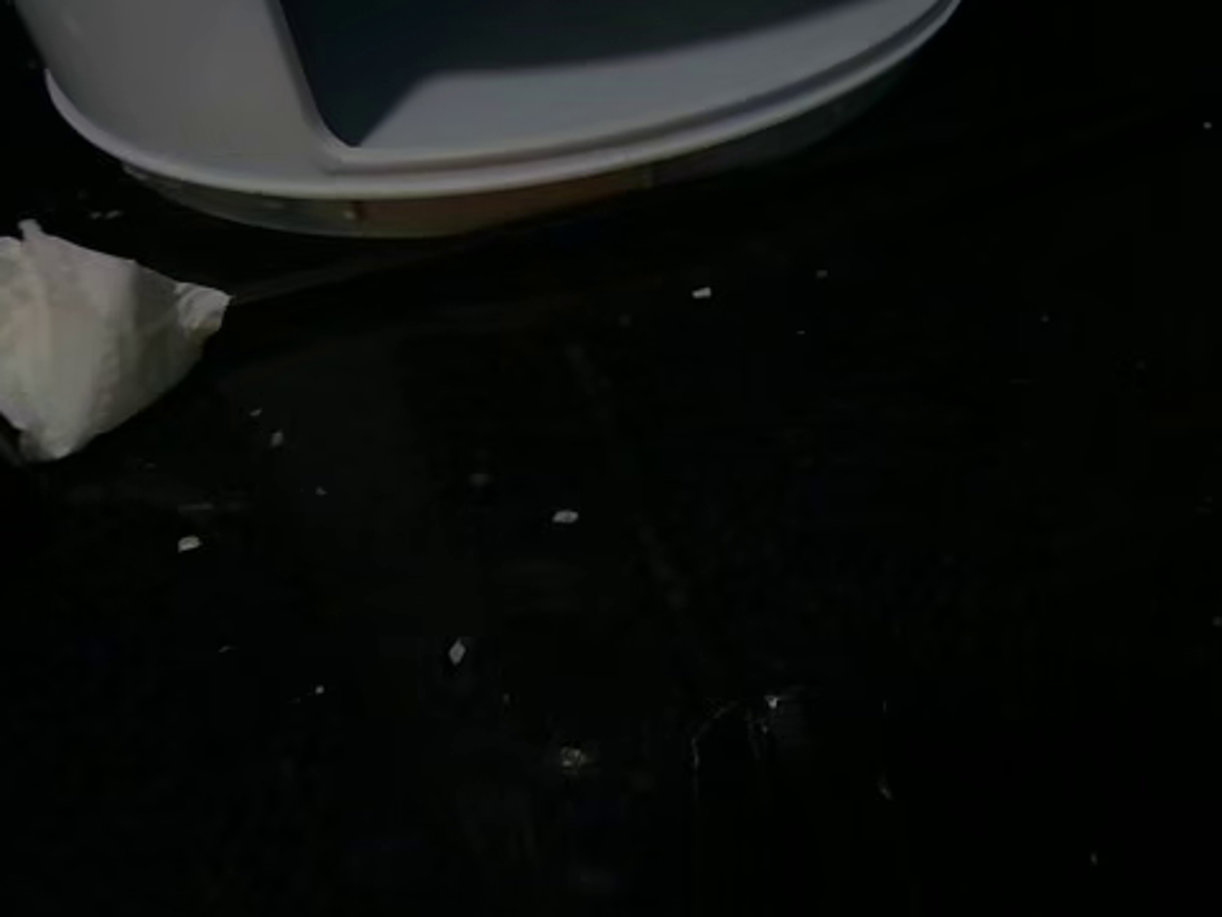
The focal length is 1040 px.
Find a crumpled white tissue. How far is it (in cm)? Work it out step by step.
Pixel: (39, 342)
Endpoints: (7, 422), (73, 245)
Apparent size = sqrt((73 - 7)^2 + (422 - 245)^2) = 189 px
Physical size: about 4.0 cm
Distance from the camera = focal length * physical size / apparent size = 1040 * 4.0 / 189 = 22.0 cm
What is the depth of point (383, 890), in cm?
15.2
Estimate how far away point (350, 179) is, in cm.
25.5
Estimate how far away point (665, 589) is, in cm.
18.5
